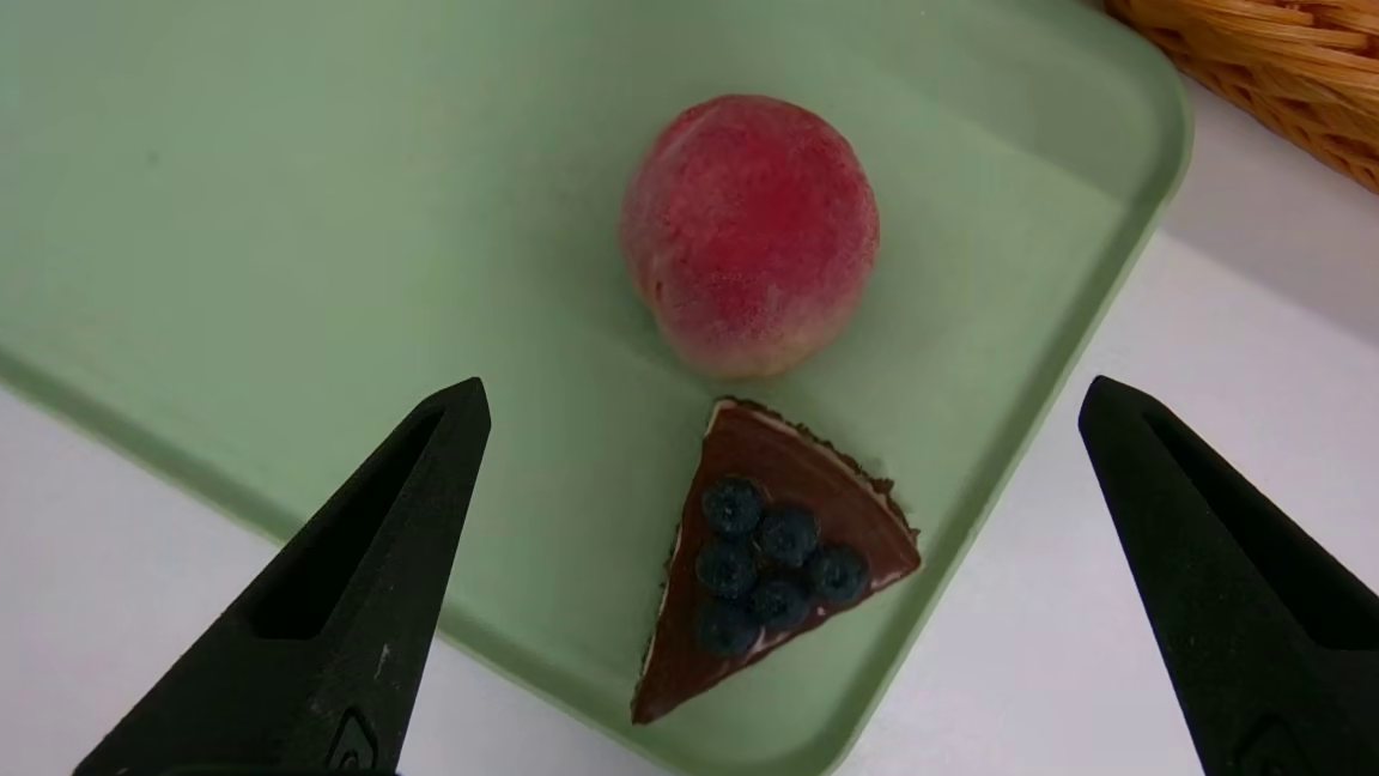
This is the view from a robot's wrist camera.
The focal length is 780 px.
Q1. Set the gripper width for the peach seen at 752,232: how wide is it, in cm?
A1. Close to 6.4 cm.

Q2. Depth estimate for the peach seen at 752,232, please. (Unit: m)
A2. Roughly 0.177 m.

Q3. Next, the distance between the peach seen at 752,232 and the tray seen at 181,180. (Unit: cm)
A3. It's about 20.2 cm.

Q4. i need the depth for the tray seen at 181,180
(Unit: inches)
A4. Depth: 9.9 in.

